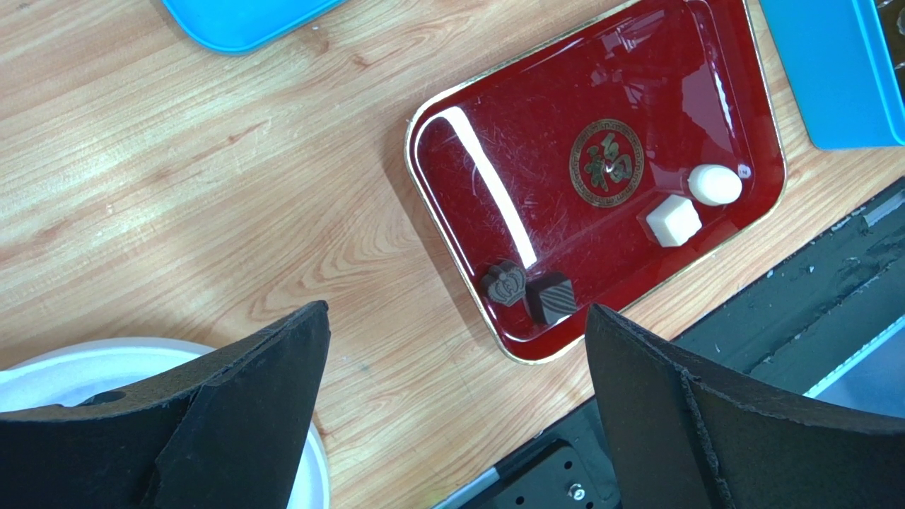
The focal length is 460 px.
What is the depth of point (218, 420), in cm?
8.0
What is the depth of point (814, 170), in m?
0.352
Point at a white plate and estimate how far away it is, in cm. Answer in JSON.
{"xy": [83, 370], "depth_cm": 21.0}
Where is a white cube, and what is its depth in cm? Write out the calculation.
Pixel: (674, 220)
Opposite edges: (656, 237), (693, 205)
Size in the image = √((693 − 656)² + (237 − 205)²) = 49 px
Physical size ≈ 3.1 cm
Depth = focal length × physical size / size in the image = 460 × 3.1 / 49 = 29.1 cm
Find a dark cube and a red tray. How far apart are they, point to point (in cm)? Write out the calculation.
Dark cube: pixel (548, 292), depth ≈ 27.6 cm
Red tray: pixel (645, 80), depth ≈ 29.0 cm
Offset in the image plane ≈ 14.9 cm
Depth offset = 29.0 − 27.6 = 1.4 cm
Total distance = √(offset in the image plane² + depth offset²) = √(14.9² + 1.4²) = 15.0 cm
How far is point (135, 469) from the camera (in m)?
0.060
